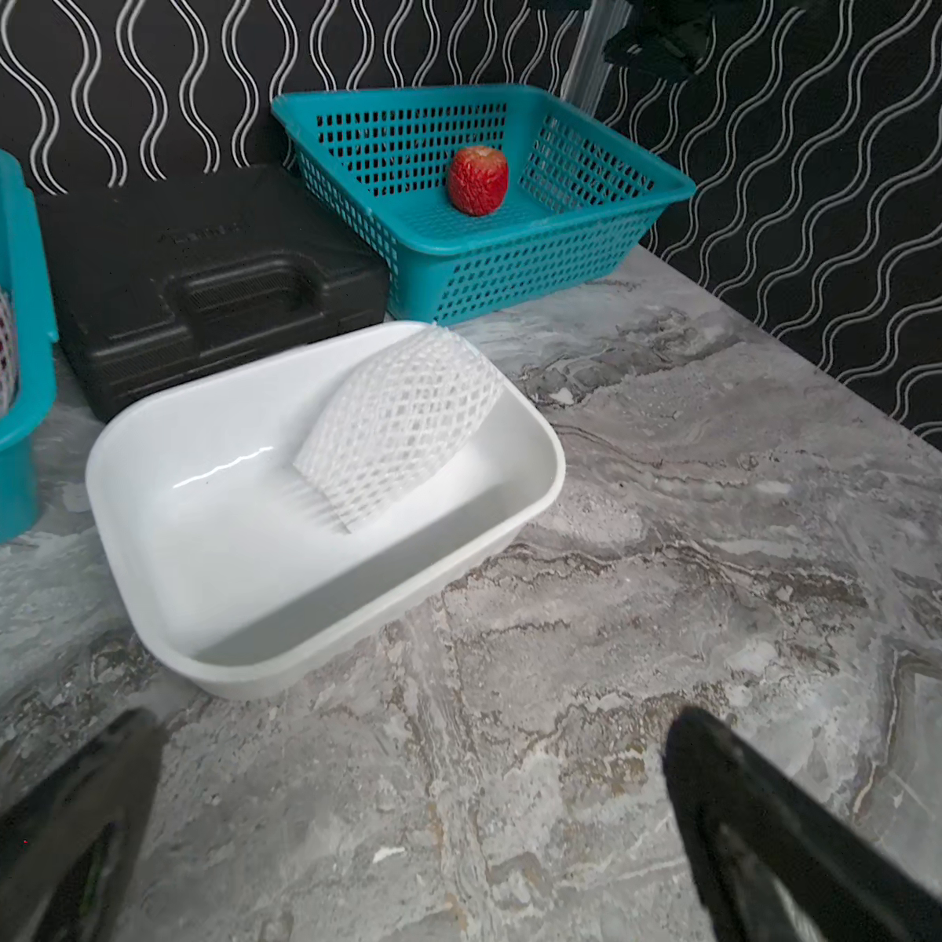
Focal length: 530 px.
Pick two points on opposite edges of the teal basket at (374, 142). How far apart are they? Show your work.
Physical span ≈ 33.2 cm
Edges: (336, 210), (690, 194)
Span in pixels = √((690 - 336)² + (210 - 194)²) = 354 px
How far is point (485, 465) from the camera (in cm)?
37.4
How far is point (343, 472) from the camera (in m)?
0.31
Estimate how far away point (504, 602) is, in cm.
32.1
